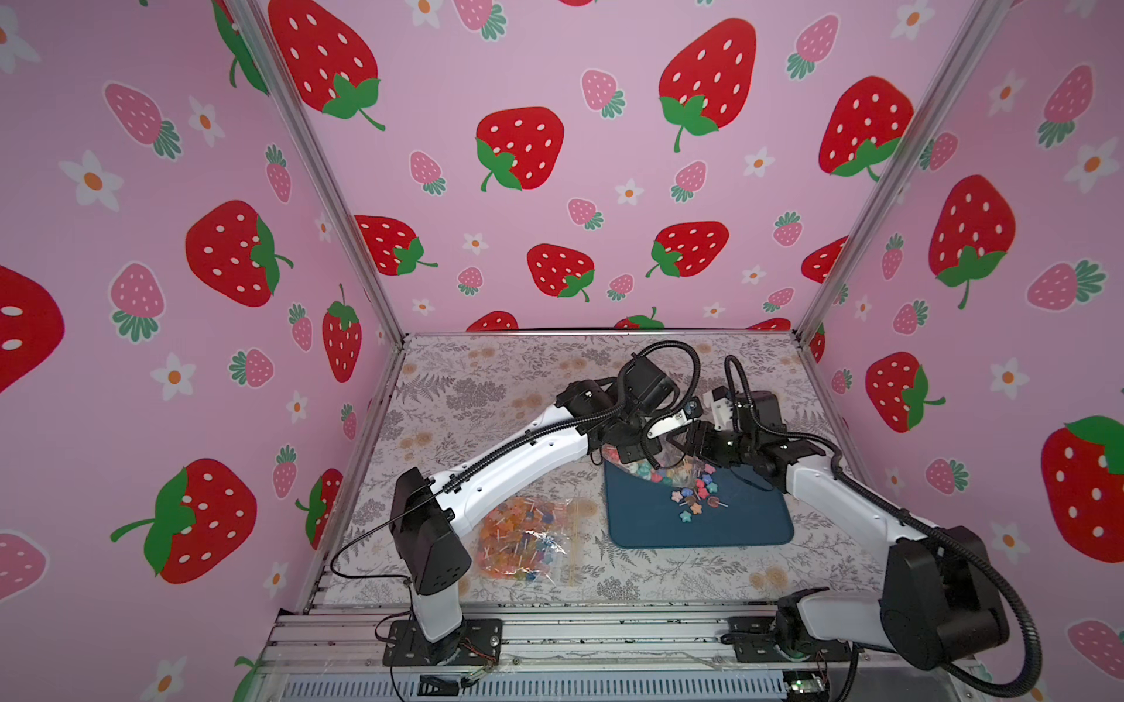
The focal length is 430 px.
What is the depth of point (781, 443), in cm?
69.1
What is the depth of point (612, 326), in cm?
129.2
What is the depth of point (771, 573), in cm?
83.3
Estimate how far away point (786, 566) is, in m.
0.839
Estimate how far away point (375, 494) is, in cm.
94.3
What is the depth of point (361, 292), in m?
1.105
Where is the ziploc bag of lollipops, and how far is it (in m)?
(524, 538), 0.860 m
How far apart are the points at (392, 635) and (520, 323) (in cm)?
82.6
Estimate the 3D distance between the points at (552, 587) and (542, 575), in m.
0.030
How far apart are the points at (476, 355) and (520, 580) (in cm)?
61.7
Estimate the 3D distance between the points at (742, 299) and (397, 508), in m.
1.047
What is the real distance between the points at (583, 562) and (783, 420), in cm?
60.3
